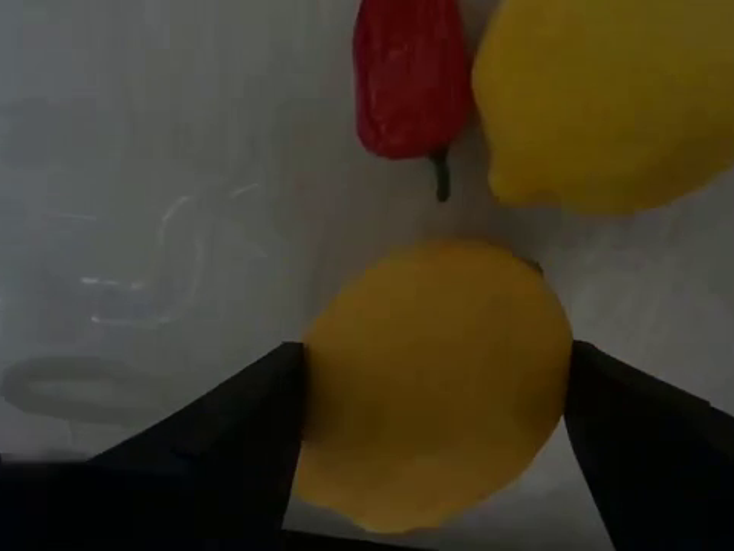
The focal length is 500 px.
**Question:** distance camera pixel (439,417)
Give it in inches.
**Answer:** 3.8

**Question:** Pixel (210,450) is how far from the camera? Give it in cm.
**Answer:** 6.2

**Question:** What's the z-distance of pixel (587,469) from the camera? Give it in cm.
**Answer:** 9.0

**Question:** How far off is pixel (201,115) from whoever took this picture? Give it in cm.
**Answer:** 13.5

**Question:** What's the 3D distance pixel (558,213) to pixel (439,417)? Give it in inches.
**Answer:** 2.8

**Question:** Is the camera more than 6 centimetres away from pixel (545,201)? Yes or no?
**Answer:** Yes

